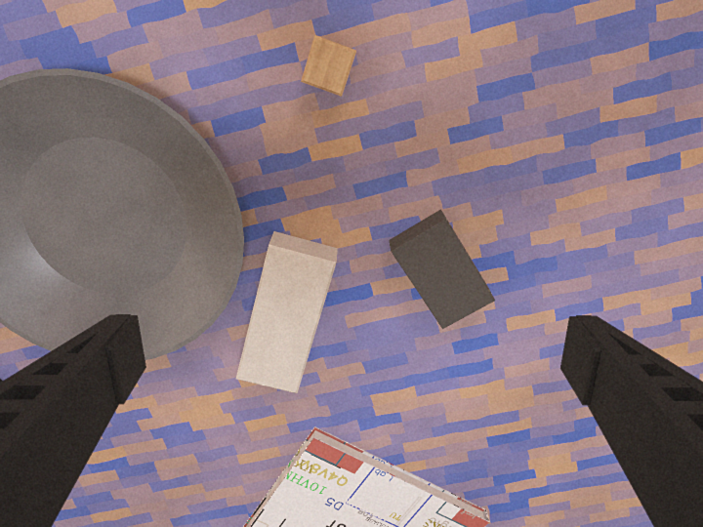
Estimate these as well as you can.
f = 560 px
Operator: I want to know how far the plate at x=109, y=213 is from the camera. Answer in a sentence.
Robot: That's 31.9 centimeters.
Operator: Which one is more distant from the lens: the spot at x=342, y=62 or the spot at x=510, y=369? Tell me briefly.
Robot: The spot at x=510, y=369, by depth.
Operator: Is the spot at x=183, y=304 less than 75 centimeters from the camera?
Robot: yes
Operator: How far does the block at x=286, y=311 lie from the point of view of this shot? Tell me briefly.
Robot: Approximately 32.0 centimeters.
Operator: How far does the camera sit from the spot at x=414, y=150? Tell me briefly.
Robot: About 30.9 centimeters from the camera.
